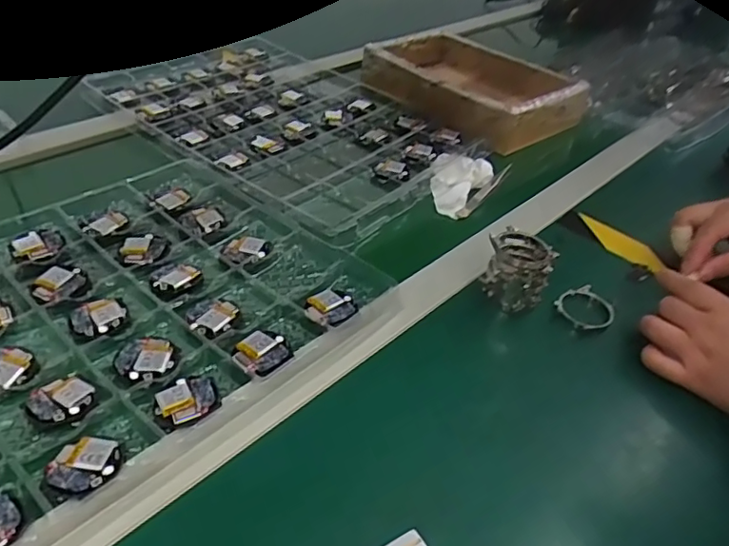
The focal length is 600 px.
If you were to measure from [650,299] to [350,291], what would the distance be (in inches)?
9.72

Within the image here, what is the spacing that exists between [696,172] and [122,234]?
70.3 centimetres

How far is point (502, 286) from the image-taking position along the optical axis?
50.0 centimetres

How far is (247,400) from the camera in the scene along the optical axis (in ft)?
1.311

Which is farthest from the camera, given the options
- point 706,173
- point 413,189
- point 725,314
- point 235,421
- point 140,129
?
point 706,173

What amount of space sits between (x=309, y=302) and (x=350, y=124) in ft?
1.147

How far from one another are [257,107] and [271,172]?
0.156 metres

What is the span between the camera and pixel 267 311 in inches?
18.67

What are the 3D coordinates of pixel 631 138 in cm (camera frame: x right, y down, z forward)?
(34.9, -17.6, 78.5)

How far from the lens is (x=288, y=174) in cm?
65.9

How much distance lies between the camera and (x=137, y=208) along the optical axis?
0.577 metres

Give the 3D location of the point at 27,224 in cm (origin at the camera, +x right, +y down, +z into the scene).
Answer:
(-30.0, -4.4, 53.4)

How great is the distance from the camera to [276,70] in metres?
0.859

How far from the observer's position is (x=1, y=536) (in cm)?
31.7

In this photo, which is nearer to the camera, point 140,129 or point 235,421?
point 235,421

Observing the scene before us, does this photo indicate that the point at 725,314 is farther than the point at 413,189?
No

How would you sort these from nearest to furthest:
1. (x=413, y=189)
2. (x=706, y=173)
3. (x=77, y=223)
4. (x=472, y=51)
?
1. (x=77, y=223)
2. (x=413, y=189)
3. (x=706, y=173)
4. (x=472, y=51)

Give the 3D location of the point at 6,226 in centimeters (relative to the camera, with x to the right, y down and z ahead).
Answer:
(-31.4, -4.0, 52.7)

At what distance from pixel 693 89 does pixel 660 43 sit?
8.74 inches

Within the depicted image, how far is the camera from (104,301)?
0.472 metres

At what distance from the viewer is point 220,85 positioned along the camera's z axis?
31.58 inches

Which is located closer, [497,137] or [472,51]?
[497,137]

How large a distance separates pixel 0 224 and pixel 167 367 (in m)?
0.236
